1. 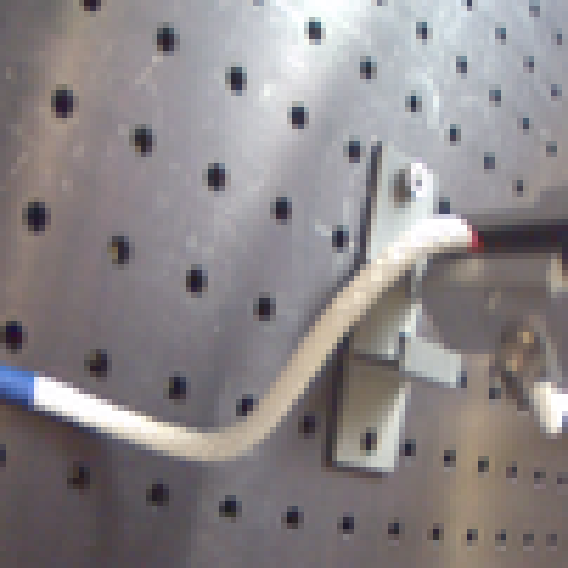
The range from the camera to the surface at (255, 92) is 18 centimetres.
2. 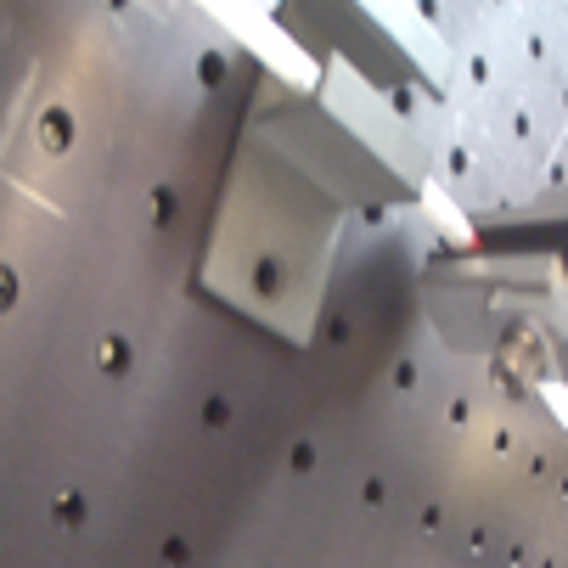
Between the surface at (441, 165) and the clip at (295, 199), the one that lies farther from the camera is the surface at (441, 165).
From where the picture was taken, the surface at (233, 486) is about 13 centimetres away.
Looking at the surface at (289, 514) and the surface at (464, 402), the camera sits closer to the surface at (289, 514).
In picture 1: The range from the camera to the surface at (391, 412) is 21 centimetres.
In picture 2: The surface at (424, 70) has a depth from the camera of 12 centimetres.
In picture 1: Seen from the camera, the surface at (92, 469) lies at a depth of 16 centimetres.
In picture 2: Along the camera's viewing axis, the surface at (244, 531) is 13 centimetres out.
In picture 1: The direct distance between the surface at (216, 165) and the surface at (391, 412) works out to 9 centimetres.
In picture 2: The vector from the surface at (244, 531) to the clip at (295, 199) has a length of 6 centimetres.
